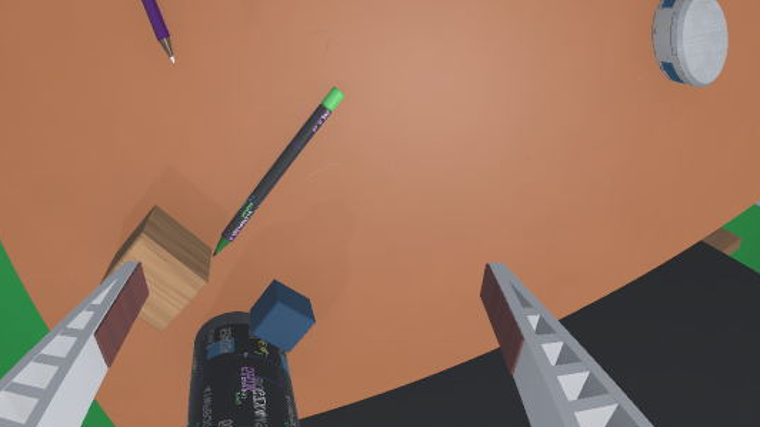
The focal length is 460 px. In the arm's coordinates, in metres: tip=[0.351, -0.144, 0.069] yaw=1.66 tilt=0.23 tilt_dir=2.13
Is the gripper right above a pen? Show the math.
Pen: pixel (279, 167)
Going straight down, the gripper lands at: (275, 157)
Offset right in the picture: about 0.002 m
Offset up in the picture: about -0.004 m
Picture right, in the arm's axes = (cos(yaw), sin(yaw)) = (cos(1.66), sin(1.66)) = (-0.089, 0.996)
Picture up, in the arm's axes = (-sin(yaw), cos(yaw)) = (-0.996, -0.089)
Move = offset right * picture right + offset up * picture up = 0.002 * (-0.089, 0.996) + (-0.004) * (-0.996, -0.089) = (0.004, 0.002) m
Target = tip + move = (0.351, -0.144) + (0.004, 0.002) = (0.355, -0.142) m
Distance to move = sqrt(0.004^2 + 0.002^2) = 0.004 m
Lined up (within 0.02 m)? 0.004 < 0.02, so yes
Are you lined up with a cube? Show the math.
Cube: pixel (165, 266)
Going straight down, the gripper lands at: (275, 157)
Offset right in the picture: about -0.068 m
Offset up in the picture: about -0.045 m
Picture right, in the arm's axes = (cos(yaw), sin(yaw)) = (cos(1.66), sin(1.66)) = (-0.089, 0.996)
Picture up, in the arm's axes = (-sin(yaw), cos(yaw)) = (-0.996, -0.089)
Move = offset right * picture right + offset up * picture up = -0.068 * (-0.089, 0.996) + (-0.045) * (-0.996, -0.089) = (0.051, -0.064) m
Target = tip + move = (0.351, -0.144) + (0.051, -0.064) = (0.402, -0.208) m
Distance to move = sqrt(0.051^2 + (-0.064)^2) = 0.082 m
Lined up (within 0.02 m)? 0.082 >= 0.02, so no
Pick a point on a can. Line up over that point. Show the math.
Can: pixel (690, 37)
Going straight down, the gripper lands at: (275, 157)
Offset right in the picture: about 0.323 m
Offset up in the picture: about 0.098 m
Picture right, in the arm's axes = (cos(yaw), sin(yaw)) = (cos(1.66), sin(1.66)) = (-0.089, 0.996)
Picture up, in the arm's axes = (-sin(yaw), cos(yaw)) = (-0.996, -0.089)
Move = offset right * picture right + offset up * picture up = 0.323 * (-0.089, 0.996) + 0.098 * (-0.996, -0.089) = (-0.126, 0.313) m
Target = tip + move = (0.351, -0.144) + (-0.126, 0.313) = (0.225, 0.169) m
Distance to move = sqrt((-0.126)^2 + 0.313^2) = 0.337 m
Lined up to begin with (within 0.02 m)? 0.337 >= 0.02, so no
